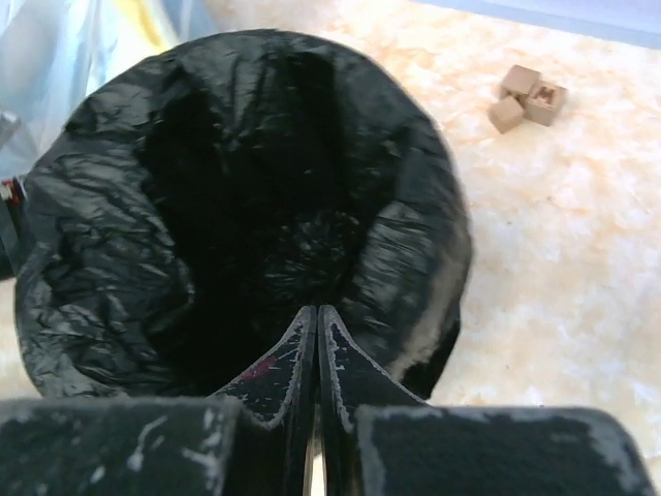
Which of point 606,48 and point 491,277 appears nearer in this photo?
point 491,277

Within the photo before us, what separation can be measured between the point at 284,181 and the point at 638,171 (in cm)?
36.3

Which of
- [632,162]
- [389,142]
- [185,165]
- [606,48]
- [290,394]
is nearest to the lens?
[290,394]

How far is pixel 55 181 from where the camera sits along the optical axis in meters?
0.25

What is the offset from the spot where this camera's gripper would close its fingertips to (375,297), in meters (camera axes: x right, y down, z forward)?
(0.024, 0.000, 0.046)

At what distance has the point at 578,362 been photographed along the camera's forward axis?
0.40m

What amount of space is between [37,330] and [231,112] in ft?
0.54

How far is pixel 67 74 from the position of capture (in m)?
0.43

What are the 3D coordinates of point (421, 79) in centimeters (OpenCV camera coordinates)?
(11.1, -20.5, 54.2)

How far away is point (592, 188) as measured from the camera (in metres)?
0.45

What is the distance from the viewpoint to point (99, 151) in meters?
0.26

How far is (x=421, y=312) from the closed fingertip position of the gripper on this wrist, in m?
0.06

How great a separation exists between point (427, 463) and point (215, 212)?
297 mm

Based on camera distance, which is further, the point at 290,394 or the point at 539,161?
the point at 539,161

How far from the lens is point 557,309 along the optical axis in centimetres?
42.2

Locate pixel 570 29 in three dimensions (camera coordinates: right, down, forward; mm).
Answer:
(279, -254, 516)

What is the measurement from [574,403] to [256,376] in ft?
1.32

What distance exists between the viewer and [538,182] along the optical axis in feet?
1.53

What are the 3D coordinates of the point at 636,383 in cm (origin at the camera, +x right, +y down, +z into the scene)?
(26.8, 11.9, 38.6)

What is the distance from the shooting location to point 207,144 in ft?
0.96

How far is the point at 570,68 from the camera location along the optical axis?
19.53 inches

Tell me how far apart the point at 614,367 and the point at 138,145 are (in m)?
0.42

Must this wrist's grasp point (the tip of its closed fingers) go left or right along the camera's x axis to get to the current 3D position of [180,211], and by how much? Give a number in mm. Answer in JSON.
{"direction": "left", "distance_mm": 91}

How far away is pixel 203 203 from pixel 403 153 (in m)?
0.15

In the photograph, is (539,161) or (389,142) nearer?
(389,142)

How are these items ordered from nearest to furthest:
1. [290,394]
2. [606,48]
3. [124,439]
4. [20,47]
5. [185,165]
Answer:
[124,439], [290,394], [185,165], [20,47], [606,48]

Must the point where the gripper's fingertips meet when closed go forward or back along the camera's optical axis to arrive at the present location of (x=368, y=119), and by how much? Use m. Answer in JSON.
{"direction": "forward", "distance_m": 0.088}
